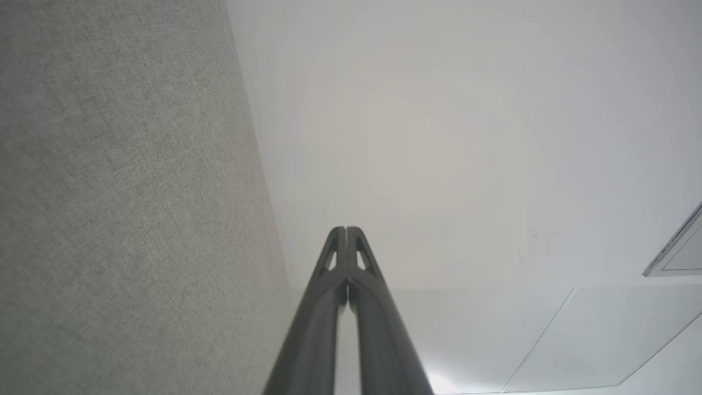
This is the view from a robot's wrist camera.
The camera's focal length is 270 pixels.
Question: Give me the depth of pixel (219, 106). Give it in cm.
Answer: 26.7 centimetres

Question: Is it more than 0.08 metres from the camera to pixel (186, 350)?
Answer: Yes

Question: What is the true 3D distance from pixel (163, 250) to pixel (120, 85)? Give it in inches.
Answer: 4.2 inches

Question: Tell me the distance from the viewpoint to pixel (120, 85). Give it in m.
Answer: 0.152 metres

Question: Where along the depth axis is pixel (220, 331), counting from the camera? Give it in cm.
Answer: 25.4 centimetres

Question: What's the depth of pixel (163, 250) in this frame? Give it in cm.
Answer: 18.3 centimetres

